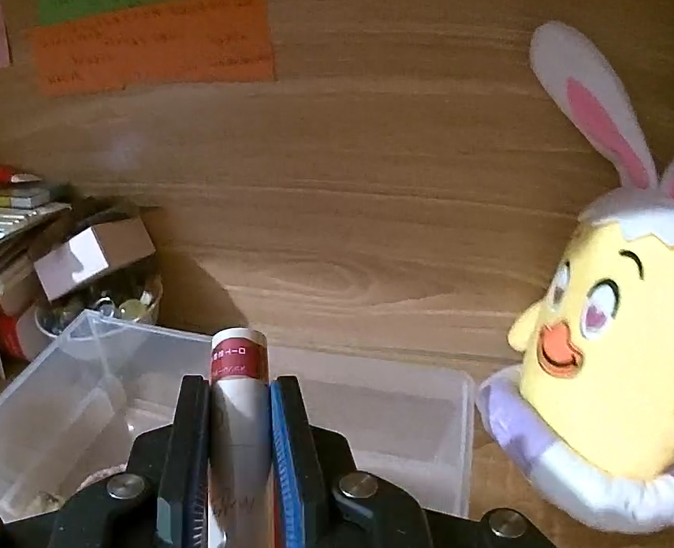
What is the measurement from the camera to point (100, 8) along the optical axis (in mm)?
294

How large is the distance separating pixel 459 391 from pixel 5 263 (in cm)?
34.1

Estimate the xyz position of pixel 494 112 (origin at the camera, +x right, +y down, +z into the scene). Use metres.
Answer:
(0.106, -0.102, 0.293)

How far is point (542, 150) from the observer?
11.73 inches

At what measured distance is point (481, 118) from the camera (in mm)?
297

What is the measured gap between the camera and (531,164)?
0.305 meters

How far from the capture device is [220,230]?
376 mm

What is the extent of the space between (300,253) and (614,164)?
23.8 centimetres

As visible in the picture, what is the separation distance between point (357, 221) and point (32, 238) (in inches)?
10.02

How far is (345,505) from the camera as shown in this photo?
0.255ft

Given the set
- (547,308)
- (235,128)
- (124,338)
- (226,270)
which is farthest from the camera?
(226,270)

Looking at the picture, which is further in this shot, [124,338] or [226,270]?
[226,270]

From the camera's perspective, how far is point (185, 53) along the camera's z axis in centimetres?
30.8

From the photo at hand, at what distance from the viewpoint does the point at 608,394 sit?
0.206 meters

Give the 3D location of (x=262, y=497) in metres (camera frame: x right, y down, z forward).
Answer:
(-0.016, 0.053, 0.106)

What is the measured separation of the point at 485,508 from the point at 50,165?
17.32 inches

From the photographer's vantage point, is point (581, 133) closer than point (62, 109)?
Yes
